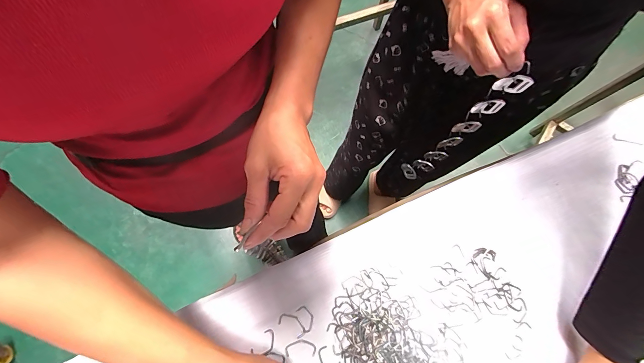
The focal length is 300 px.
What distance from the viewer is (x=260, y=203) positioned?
0.26 meters

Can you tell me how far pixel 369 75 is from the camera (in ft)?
1.98

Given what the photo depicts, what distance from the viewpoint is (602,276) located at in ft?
1.20

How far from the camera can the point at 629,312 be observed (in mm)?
343

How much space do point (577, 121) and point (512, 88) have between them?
1.40 meters

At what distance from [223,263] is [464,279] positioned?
929 mm

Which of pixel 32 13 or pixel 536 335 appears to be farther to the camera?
pixel 536 335

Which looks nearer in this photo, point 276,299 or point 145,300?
point 145,300

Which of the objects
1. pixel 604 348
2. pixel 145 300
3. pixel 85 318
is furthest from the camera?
pixel 604 348

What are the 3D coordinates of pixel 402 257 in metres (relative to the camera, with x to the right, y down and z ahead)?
(0.114, 0.108, 0.425)

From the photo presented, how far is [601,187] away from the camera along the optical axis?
48.2 centimetres

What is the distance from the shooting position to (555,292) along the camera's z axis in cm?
42.8

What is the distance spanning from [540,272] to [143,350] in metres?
0.50

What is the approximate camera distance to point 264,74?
1.006ft

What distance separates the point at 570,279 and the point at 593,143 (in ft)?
0.77

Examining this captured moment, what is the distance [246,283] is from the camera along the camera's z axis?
40.6 centimetres

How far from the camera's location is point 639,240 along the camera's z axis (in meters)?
0.34

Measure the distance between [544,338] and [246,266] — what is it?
0.95 meters

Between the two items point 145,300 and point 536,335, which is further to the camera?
point 536,335

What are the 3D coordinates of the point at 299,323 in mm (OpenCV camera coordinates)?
(-29, 186, 391)

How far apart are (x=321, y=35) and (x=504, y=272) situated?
399 millimetres

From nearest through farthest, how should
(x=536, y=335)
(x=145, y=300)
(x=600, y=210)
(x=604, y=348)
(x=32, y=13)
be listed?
(x=32, y=13), (x=145, y=300), (x=604, y=348), (x=536, y=335), (x=600, y=210)

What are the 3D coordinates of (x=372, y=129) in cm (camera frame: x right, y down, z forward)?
(11.3, -11.7, 67.0)
